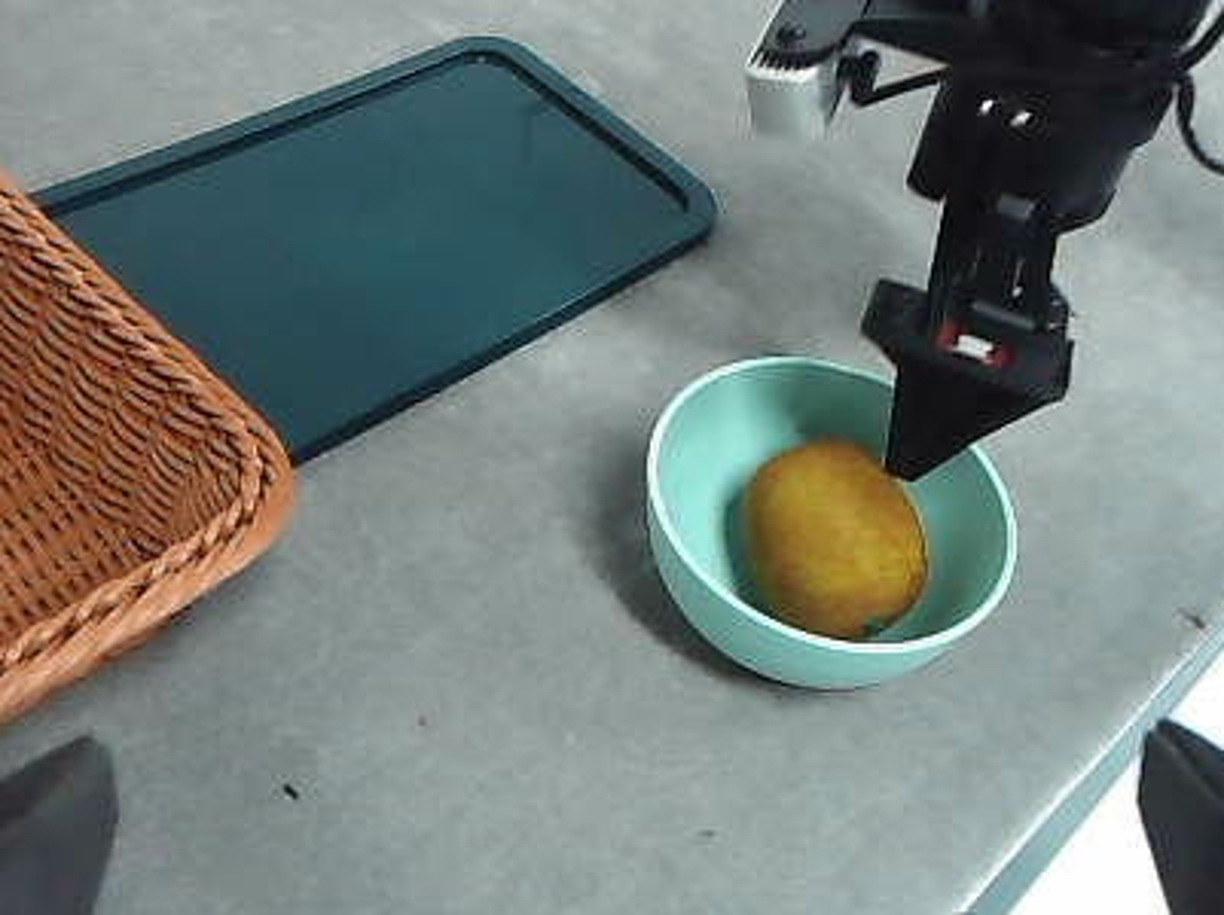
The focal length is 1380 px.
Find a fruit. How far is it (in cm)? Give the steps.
Pixel: (837, 556)
Opposite edges: (749, 561), (917, 519)
Size in the image = sqrt((917 - 749)^2 + (561 - 519)^2) = 173 px
Real size: about 5.7 cm
Distance from the camera = focal length * real size / size in the image = 1380 * 5.7 / 173 = 45.5 cm
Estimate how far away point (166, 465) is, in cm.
41.6
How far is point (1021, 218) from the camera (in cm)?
40.9
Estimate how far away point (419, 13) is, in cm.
67.2
